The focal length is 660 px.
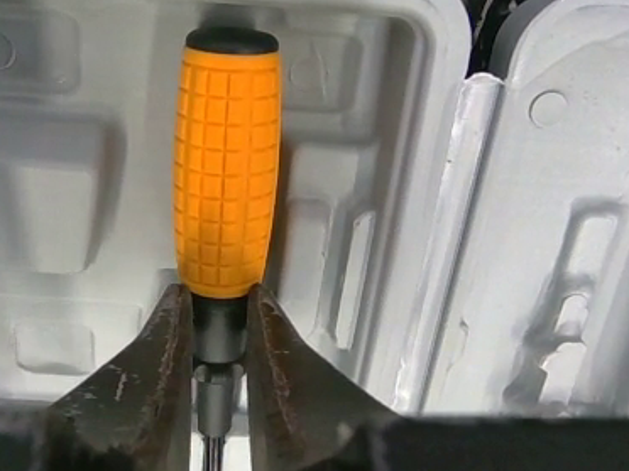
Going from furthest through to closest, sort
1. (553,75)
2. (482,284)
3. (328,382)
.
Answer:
(482,284) → (553,75) → (328,382)

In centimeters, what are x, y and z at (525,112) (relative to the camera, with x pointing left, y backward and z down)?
(-4.7, -15.5, -2.8)

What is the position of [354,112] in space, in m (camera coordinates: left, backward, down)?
(-0.008, -0.147, -0.027)

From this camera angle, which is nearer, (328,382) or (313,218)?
(328,382)

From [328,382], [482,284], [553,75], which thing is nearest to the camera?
[328,382]

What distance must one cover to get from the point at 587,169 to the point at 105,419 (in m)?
0.13

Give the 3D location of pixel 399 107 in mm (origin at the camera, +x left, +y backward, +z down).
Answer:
(-17, -134, -25)

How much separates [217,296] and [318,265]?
24 millimetres

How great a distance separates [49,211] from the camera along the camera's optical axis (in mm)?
135

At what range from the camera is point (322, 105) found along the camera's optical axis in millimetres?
145

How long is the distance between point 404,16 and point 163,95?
53mm

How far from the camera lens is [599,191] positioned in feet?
0.54

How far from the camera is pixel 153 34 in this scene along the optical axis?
135 mm

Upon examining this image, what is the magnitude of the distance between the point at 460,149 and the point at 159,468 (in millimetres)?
94

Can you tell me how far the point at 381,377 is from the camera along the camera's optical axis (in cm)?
15.8

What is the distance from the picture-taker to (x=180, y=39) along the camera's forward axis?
0.446 feet

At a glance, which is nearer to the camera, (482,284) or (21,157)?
(21,157)

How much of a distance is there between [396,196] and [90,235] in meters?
0.07

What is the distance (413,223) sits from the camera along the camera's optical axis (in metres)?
0.14

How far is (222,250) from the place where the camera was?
137 mm

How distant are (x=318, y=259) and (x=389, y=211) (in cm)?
2.0

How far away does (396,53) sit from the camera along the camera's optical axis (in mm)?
136

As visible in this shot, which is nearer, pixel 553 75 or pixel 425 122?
pixel 425 122
